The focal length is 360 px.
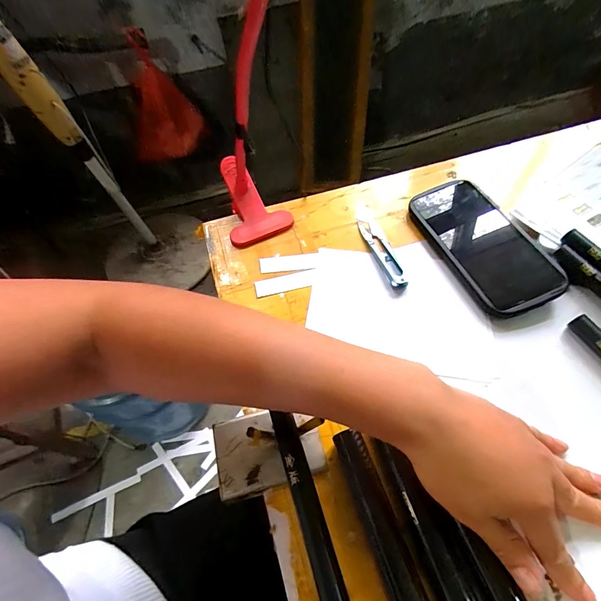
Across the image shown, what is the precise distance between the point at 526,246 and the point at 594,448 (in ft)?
0.600

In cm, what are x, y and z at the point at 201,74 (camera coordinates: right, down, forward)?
(-31.6, -72.0, 116.1)

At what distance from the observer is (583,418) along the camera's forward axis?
288 mm

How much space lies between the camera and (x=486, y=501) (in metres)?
0.204

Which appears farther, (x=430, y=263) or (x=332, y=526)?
(x=430, y=263)

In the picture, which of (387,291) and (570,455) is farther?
(387,291)

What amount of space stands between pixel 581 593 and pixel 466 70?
5.459ft

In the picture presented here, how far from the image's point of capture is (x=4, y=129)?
87.5 centimetres

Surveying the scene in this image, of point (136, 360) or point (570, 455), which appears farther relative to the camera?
point (570, 455)

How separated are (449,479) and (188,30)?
4.399ft

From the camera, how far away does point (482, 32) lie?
130.4 centimetres

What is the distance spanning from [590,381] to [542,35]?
159.7 cm

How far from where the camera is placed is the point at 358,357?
0.219 metres

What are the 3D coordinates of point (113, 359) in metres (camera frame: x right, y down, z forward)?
(-0.113, 0.036, 0.220)

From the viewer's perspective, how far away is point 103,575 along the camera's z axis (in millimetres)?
351

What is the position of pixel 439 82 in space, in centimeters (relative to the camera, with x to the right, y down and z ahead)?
(54.5, -85.3, 142.8)

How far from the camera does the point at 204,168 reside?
1.479 m

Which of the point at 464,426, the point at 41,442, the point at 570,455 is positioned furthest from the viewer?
the point at 41,442

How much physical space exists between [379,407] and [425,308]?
17.6 centimetres

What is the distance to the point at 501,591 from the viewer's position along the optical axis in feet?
0.767

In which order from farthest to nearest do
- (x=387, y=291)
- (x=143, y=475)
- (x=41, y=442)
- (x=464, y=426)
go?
(x=143, y=475) > (x=41, y=442) > (x=387, y=291) > (x=464, y=426)

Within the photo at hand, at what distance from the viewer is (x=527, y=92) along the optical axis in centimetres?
150.0

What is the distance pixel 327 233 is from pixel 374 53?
1148 mm
